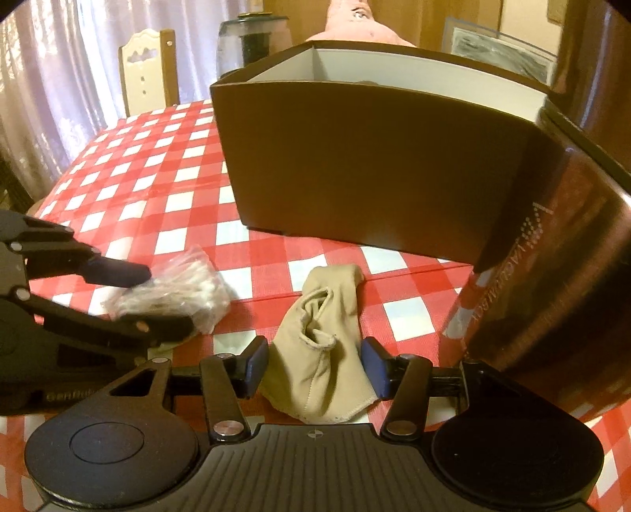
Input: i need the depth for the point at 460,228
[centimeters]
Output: 18.1 cm
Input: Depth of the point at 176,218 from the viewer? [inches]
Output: 9.8 in
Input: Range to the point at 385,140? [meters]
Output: 0.148 m
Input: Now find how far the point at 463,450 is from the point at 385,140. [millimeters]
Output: 149 mm
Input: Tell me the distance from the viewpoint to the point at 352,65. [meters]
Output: 0.307 m
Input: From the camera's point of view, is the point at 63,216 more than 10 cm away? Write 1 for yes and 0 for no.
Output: 1
